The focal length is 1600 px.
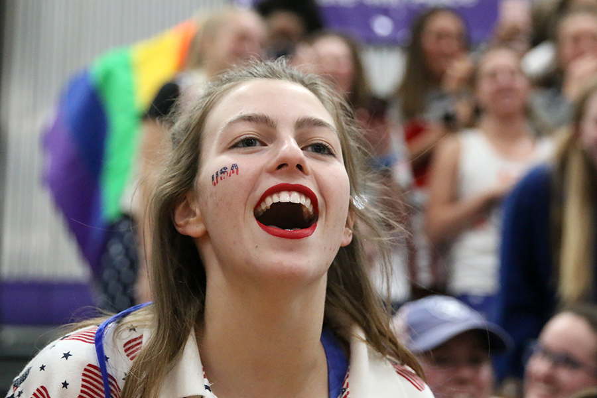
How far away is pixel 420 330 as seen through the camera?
17.9ft

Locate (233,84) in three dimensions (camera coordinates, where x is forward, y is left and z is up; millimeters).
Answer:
(3900, 159, 278)

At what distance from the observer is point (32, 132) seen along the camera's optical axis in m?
9.95

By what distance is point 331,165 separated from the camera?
359cm

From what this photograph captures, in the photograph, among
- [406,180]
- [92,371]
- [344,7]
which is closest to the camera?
[92,371]

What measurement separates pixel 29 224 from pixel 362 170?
19.0 ft

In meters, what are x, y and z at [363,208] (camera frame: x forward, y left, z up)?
(4.14, -0.17, -0.02)

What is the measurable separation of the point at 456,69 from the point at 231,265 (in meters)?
4.98

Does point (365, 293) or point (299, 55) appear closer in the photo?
point (365, 293)

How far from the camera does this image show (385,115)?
25.4 ft

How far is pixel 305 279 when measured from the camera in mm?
3289

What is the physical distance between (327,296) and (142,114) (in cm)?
267

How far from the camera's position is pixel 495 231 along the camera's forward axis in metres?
7.39

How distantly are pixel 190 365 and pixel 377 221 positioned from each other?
110cm

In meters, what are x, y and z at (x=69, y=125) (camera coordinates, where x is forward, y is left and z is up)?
(7.82, 1.12, 0.36)

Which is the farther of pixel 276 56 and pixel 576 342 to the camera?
pixel 276 56

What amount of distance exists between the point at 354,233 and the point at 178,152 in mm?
519

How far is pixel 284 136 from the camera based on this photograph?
11.5ft

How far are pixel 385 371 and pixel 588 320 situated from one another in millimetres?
1901

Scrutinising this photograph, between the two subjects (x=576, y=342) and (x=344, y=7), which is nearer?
(x=576, y=342)

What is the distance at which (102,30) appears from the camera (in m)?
10.3

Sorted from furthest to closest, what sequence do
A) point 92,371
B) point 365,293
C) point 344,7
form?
point 344,7
point 365,293
point 92,371

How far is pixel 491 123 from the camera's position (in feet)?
25.4
